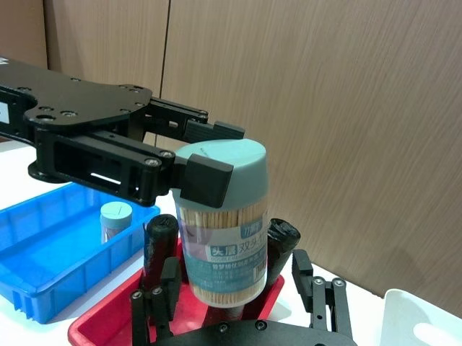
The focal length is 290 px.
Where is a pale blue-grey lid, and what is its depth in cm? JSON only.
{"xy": [116, 213], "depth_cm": 46.2}
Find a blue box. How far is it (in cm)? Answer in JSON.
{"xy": [53, 255], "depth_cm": 45.9}
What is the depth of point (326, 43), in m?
0.46
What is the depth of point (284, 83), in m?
0.51
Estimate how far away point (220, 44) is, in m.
0.55
